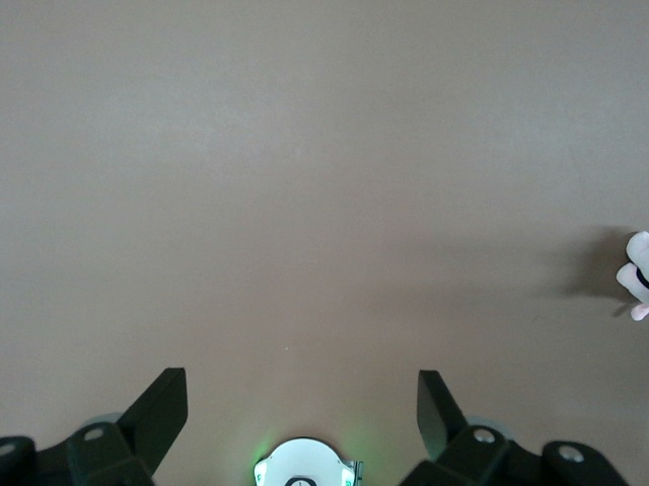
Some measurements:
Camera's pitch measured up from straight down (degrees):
10°
